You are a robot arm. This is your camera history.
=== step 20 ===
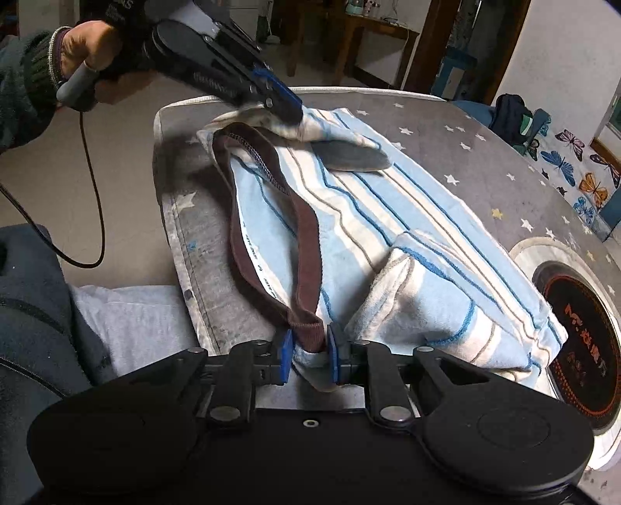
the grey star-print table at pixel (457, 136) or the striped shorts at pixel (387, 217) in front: the striped shorts
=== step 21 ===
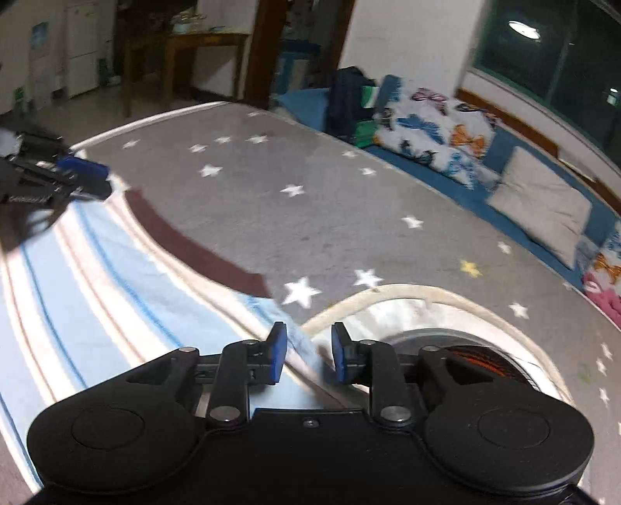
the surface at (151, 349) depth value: 16.0 cm
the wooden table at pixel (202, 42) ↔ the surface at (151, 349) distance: 229.1 cm
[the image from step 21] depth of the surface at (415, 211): 39.7 cm
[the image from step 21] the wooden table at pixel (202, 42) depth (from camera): 157.8 cm
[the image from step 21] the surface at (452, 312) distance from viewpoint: 26.0 cm
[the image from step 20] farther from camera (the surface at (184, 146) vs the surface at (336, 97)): the surface at (336, 97)
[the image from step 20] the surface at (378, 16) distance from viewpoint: 189.0 cm
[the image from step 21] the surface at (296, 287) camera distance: 23.9 cm
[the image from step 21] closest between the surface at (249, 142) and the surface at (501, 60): the surface at (249, 142)
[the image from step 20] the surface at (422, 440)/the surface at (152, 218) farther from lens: the surface at (152, 218)
